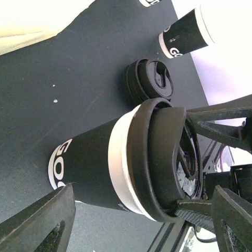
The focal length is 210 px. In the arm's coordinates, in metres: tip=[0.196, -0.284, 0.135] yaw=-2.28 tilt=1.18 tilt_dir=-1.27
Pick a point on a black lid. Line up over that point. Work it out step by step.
Black lid: at (165, 158)
Spot straight below the gripper: (19, 209)
Gap right in the image ≈ 0.016 m
Gap up in the image ≈ 0.023 m
Image right, in the arm's axes = (cos(yaw), sin(yaw)) = (cos(-2.28), sin(-2.28)) = (-0.651, -0.759)
Image up, in the arm's axes = (-sin(yaw), cos(yaw)) = (0.759, -0.651)
Move = gap right × image right + gap up × image up = 0.016 × (-0.651, -0.759) + 0.023 × (0.759, -0.651) = (0.007, -0.027) m
Goal = tip + move = (0.196, -0.284) + (0.007, -0.027) = (0.203, -0.311) m
Distance to move = √(0.007² + (-0.027)²) = 0.028 m
Lined up already (within 0.02 m)? 0.028 ≥ 0.02, so no
